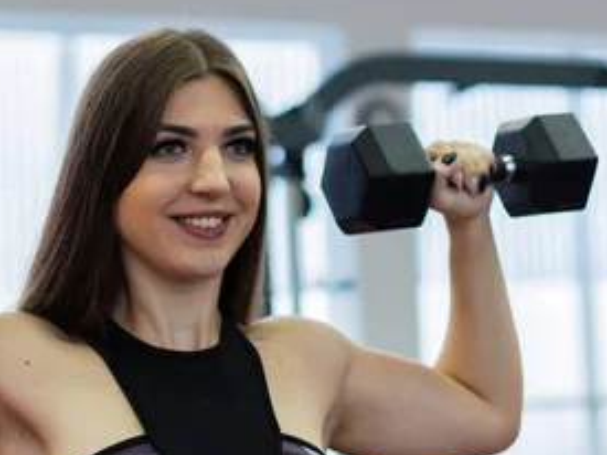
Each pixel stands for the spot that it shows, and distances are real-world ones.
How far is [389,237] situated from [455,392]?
4.28 metres

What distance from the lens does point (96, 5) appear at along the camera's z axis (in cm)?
550

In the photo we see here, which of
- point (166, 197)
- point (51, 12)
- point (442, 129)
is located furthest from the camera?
point (442, 129)

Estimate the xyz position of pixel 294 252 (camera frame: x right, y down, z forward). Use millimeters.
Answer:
(-26, 72, 4391)

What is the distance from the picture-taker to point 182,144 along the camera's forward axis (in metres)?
1.48

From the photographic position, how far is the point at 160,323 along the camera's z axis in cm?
152

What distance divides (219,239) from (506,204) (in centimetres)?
46

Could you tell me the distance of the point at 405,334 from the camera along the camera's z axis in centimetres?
601

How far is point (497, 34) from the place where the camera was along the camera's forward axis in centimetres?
624

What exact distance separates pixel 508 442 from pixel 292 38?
4390 mm

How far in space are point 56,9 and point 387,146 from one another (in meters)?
3.97

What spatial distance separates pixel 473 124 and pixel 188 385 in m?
5.09

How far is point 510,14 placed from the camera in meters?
6.22

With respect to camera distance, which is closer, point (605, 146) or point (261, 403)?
point (261, 403)

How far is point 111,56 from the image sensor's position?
1.50 metres

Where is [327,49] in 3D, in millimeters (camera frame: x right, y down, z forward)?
(95, -698, 6074)

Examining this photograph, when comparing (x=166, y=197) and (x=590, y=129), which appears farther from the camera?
(x=590, y=129)

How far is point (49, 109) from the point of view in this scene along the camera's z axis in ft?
18.8

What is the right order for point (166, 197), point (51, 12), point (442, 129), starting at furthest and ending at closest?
1. point (442, 129)
2. point (51, 12)
3. point (166, 197)

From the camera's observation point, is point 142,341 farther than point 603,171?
No

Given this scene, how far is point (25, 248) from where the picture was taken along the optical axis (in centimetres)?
566

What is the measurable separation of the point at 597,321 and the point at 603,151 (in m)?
0.74

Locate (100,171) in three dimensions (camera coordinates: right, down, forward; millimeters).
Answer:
(-193, -53, 1455)
